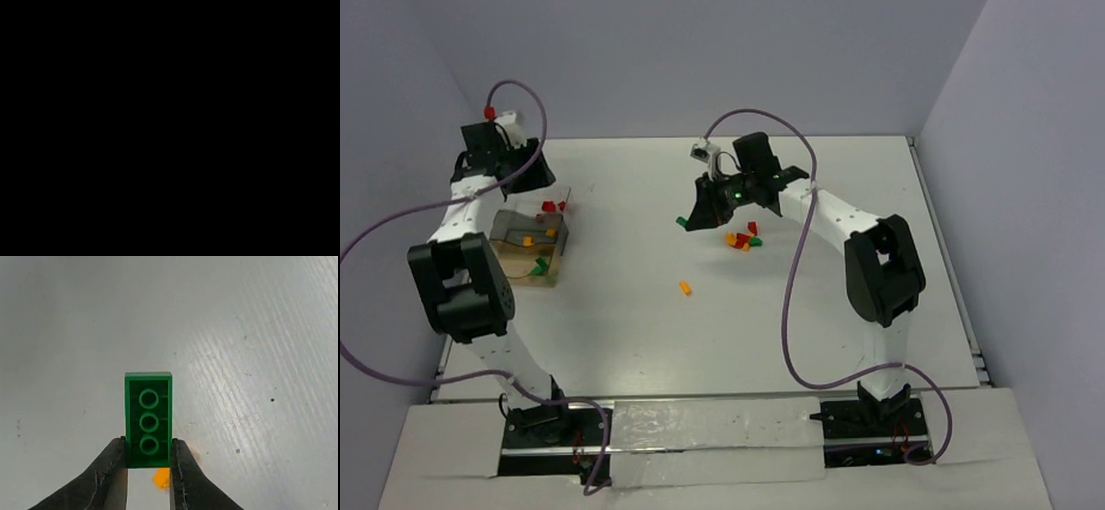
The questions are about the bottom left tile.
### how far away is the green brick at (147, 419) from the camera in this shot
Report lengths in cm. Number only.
14.1

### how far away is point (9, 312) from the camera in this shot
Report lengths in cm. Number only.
42.6

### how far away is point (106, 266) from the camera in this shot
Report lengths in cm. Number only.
36.6

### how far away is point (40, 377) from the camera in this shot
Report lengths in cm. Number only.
38.8

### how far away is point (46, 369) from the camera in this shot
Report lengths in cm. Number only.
38.5

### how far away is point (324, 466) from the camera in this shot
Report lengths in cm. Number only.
25.1

